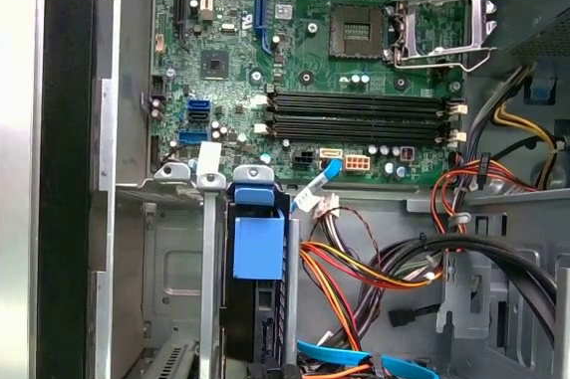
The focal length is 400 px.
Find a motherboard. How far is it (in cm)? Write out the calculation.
Pixel: (276, 72)
Edges: (151, 86), (461, 86)
Size in pixels = 461 - 151 = 310 px
Physical size: about 24.2 cm
Depth = focal length * physical size / size in pixels = 400 * 24.2 / 310 = 31.2 cm
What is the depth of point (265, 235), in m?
0.17
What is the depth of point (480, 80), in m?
0.32
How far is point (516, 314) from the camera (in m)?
0.31
